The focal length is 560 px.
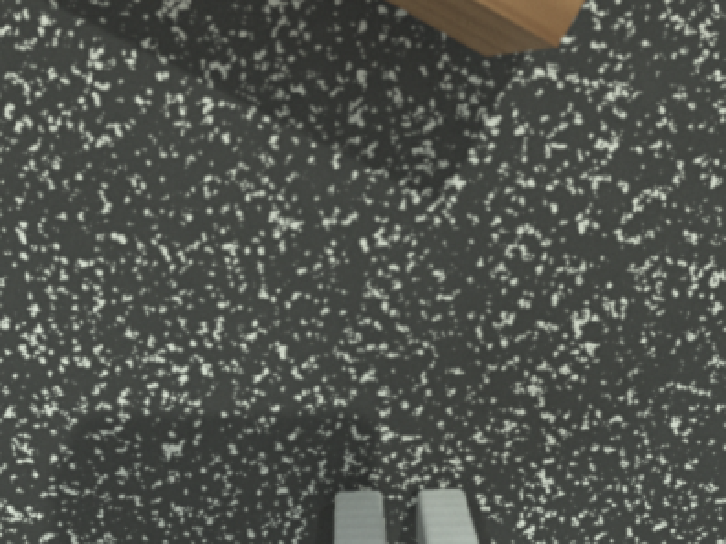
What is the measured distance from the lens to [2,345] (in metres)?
0.120

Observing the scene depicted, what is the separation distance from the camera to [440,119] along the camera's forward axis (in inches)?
4.17

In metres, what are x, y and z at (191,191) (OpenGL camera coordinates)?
(-0.034, 0.016, -0.110)

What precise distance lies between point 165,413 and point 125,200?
0.048 m

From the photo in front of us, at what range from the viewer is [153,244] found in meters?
0.113

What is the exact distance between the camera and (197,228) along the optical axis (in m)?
0.112

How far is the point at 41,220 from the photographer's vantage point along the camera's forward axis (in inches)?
4.37

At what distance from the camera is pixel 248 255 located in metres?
0.114

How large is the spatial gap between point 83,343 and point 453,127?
89mm

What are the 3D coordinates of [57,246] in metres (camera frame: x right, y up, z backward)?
(-0.061, 0.005, -0.113)

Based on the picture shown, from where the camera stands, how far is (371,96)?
0.341 feet

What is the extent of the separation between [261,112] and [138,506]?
0.312 ft

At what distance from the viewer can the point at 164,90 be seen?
103mm

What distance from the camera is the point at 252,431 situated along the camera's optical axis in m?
0.128

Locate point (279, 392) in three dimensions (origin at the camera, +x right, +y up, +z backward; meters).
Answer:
(-0.018, -0.026, -0.125)
